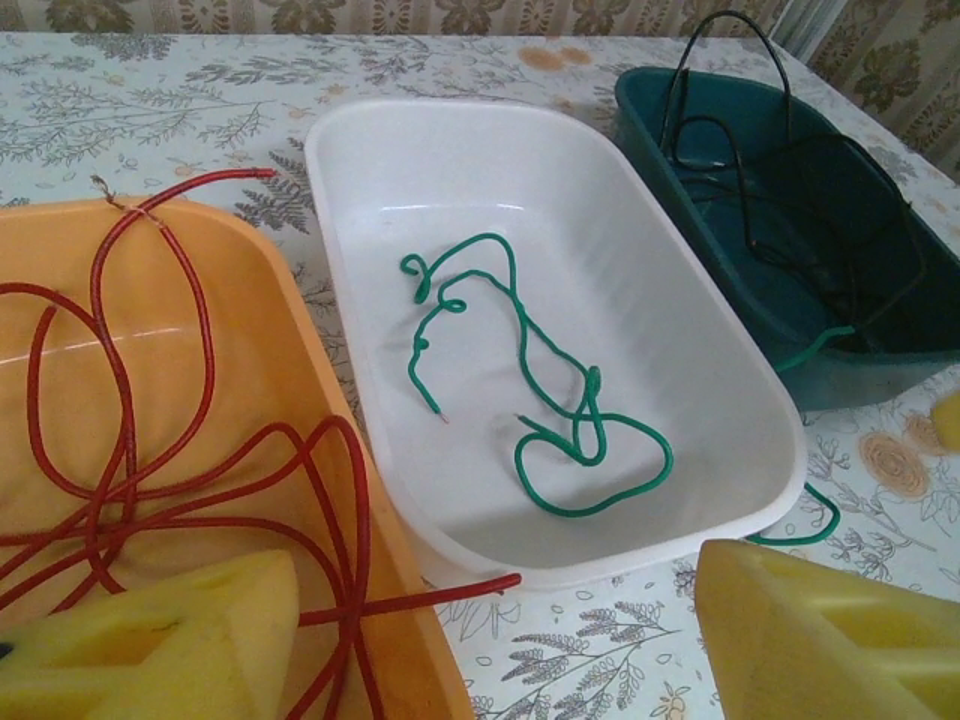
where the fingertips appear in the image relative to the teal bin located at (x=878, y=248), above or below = below
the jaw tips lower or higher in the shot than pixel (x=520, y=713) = higher
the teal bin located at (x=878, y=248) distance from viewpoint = 35.8 centimeters
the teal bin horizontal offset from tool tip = right 24.0 centimeters
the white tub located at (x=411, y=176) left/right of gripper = left
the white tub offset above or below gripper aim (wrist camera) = up 2.3 centimeters
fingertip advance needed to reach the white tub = 26.4 centimeters
